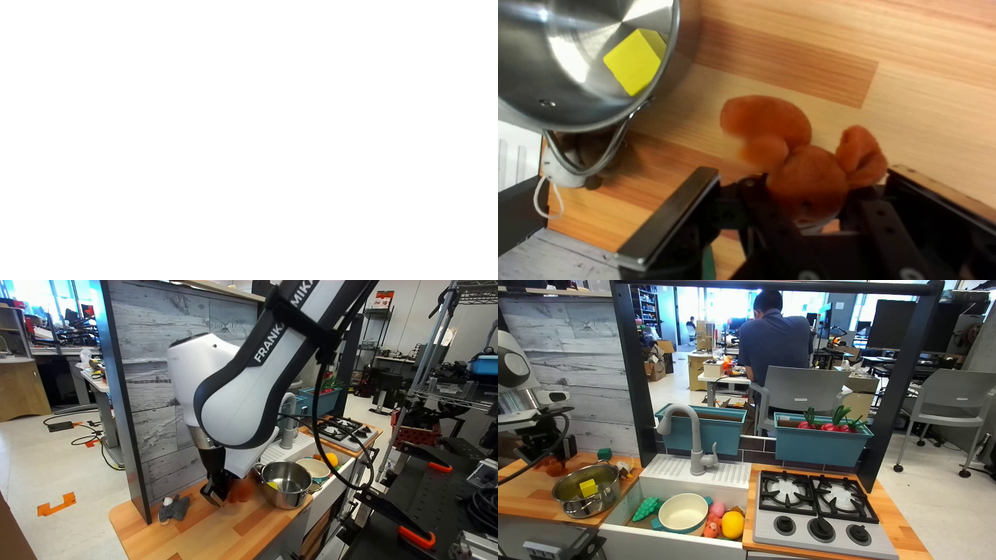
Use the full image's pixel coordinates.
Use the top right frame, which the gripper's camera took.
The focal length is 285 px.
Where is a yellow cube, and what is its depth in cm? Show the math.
Position in the image: (634, 62)
Edge pixels: (616, 78), (662, 39)
Size in pixels = √((662 − 616)² + (78 − 39)²) = 60 px
Real size ≈ 4.0 cm
Depth = focal length × real size / size in pixels = 285 × 4.0 / 60 = 19.0 cm
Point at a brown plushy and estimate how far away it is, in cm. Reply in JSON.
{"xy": [809, 174], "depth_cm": 11.9}
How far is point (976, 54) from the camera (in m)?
0.174
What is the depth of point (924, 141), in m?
0.191
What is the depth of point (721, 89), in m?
0.209
